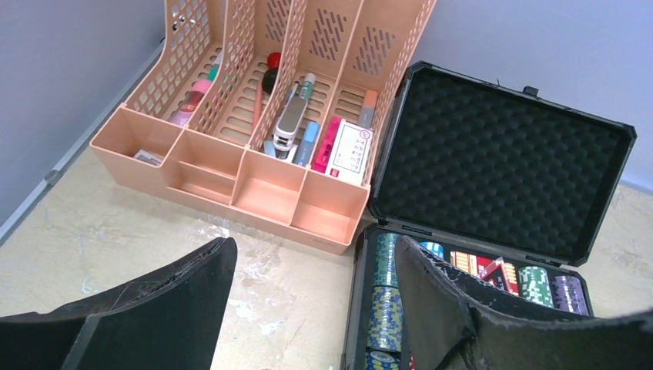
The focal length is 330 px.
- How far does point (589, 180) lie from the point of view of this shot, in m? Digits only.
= 0.471
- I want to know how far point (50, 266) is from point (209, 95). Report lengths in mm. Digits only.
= 280
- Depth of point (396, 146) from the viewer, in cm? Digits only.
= 44.1
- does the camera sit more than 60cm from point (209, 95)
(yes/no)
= no
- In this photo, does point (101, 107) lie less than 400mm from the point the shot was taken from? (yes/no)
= no
